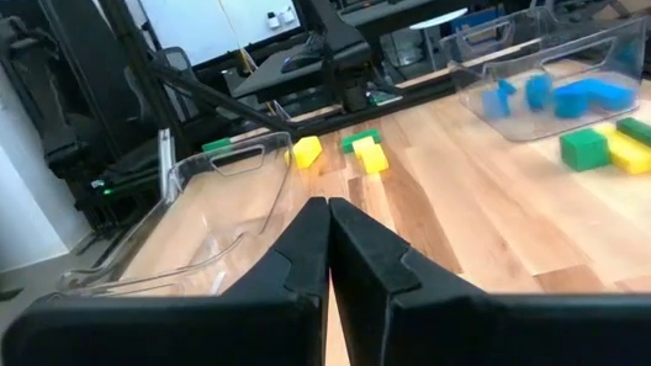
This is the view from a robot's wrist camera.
1. Compute the lateral displacement of the green block at pixel [583, 144] from the center of the fingertips. [m]
right 0.269 m
2. Is the green block at pixel [583, 144] still farther away than 0.5 m along the line the tool tip is pointing?
no
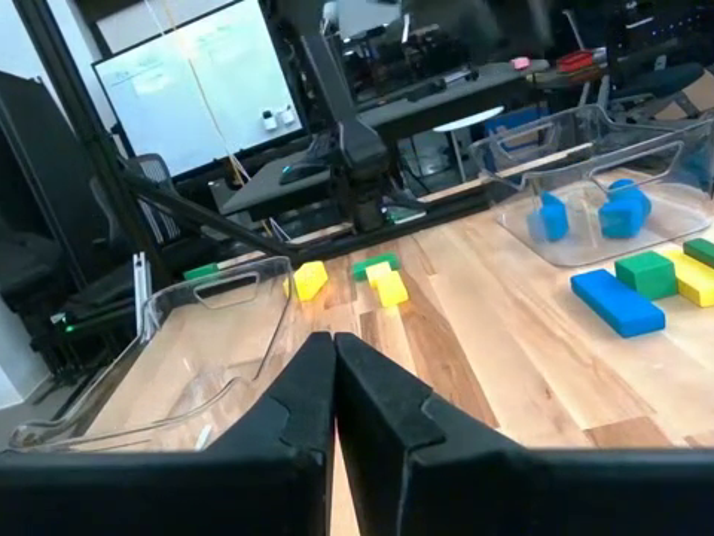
3. Compute the lateral displacement of the green block at pixel [644, 270] from the center of the fingertips. [m]
right 0.270 m
4. Is the green block at pixel [644, 270] still farther away than 0.63 m along the line the tool tip is pointing?
no
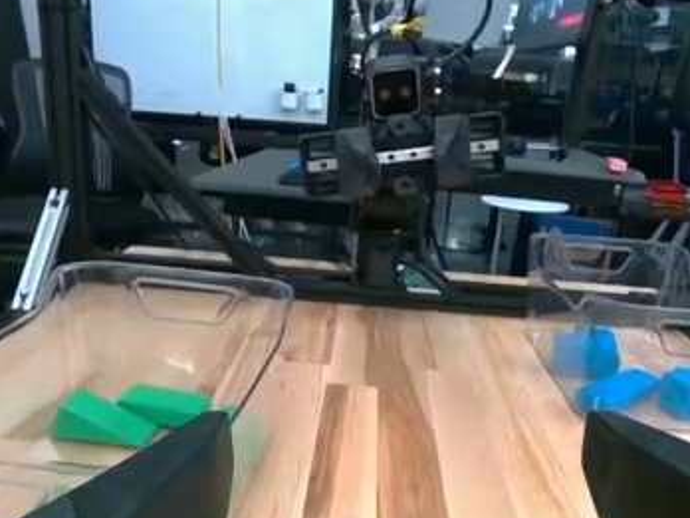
5. Compute the lateral displacement of the green block at pixel [94, 421] from the center of the fingertips. [m]
left 0.187 m
6. Is the green block at pixel [94, 421] still farther away than 0.4 m along the line the tool tip is pointing?
no
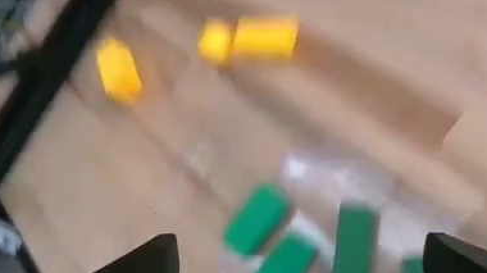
7. Compute the lateral displacement of the small yellow block at pixel [114, 58] from the center of the fingertips. [m]
left 0.189 m
8. Is the small yellow block at pixel [114, 58] still farther away than 0.21 m along the line the tool tip is pointing?
yes
